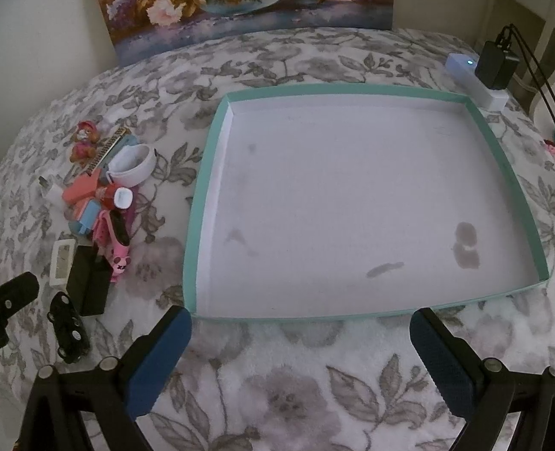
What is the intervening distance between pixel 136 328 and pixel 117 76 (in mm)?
539

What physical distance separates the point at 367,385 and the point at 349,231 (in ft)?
0.390

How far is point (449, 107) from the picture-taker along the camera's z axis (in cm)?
24.6

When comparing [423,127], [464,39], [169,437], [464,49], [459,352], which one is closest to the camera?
[459,352]

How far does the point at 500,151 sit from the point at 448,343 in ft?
0.790

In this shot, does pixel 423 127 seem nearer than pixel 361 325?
No

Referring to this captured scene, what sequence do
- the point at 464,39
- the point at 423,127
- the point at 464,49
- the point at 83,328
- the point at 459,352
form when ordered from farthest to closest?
the point at 464,39 → the point at 464,49 → the point at 423,127 → the point at 83,328 → the point at 459,352

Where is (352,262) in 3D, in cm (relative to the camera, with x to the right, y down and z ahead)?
(5.6, 2.8, 19.1)

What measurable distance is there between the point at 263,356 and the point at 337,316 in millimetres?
61

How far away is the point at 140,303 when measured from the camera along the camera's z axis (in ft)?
0.661

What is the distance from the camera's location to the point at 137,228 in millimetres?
237

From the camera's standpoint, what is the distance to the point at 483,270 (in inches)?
6.62

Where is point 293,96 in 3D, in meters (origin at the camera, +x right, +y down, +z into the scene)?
(0.016, -0.142, 0.266)

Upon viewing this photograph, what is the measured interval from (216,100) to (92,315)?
29.0 centimetres

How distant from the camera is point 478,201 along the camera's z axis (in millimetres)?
196

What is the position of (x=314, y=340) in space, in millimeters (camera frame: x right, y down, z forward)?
(25, 81, 171)

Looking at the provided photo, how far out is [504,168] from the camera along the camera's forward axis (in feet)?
0.615

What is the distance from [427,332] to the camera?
81mm

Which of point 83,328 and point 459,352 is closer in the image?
point 459,352

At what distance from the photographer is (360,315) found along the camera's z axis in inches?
6.31

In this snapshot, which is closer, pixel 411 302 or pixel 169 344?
pixel 169 344

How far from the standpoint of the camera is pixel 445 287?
17.0cm

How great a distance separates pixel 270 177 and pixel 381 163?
105 millimetres
